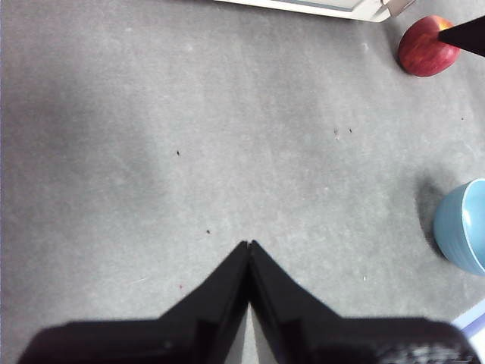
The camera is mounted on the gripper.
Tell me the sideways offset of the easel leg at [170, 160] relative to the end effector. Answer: I don't see the easel leg anywhere in the frame.
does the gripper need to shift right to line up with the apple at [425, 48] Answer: Yes
